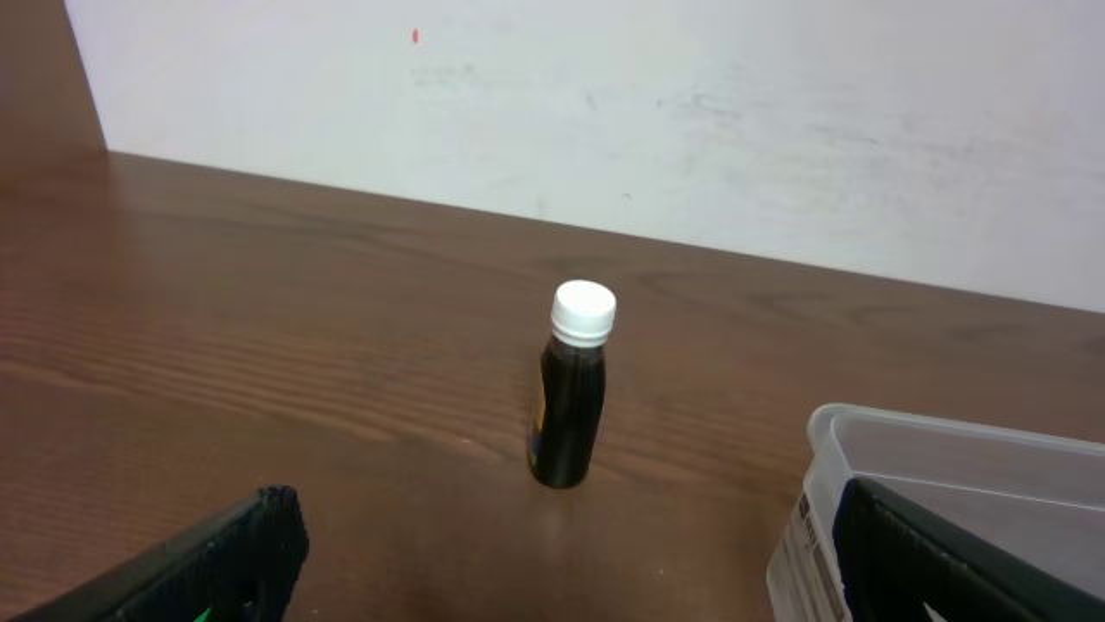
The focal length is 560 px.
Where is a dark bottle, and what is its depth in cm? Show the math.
Position in the image: (574, 360)
Opposite edges: (541, 380), (603, 389)
Span in the image = √((603 − 541)² + (389 − 380)²) = 63 px
Physical span ≈ 3.1 cm
Distance = focal length × physical span ÷ span in the image = 560 × 3.1 ÷ 63 = 27.6 cm
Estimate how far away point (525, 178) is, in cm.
60.1
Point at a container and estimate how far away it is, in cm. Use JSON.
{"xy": [1010, 482], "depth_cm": 24.7}
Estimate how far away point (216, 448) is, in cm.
30.2
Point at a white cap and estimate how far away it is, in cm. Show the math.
Position in the image: (584, 303)
Opposite edges: (576, 346), (589, 282)
Span in the image = √((589 − 576)² + (346 − 282)²) = 65 px
Physical span ≈ 3.2 cm
Distance = focal length × physical span ÷ span in the image = 560 × 3.2 ÷ 65 = 27.6 cm
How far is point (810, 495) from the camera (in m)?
0.218
